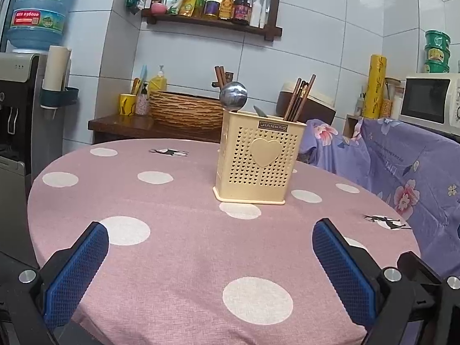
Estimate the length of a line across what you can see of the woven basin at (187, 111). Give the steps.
True span: about 13.5 cm
Edge pixels: (183, 128), (187, 94)
Span in the image = sqrt((187 - 183)^2 + (128 - 94)^2) = 34 px
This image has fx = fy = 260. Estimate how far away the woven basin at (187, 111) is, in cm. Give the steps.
Distance from the camera = focal length * true span / span in the image = 260 * 13.5 / 34 = 103.2 cm
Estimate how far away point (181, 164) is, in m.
0.610
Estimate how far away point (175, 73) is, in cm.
136.2
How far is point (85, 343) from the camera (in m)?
0.632
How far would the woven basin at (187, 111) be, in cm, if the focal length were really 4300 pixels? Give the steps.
Distance from the camera = focal length * true span / span in the image = 4300 * 13.5 / 34 = 1707.4 cm
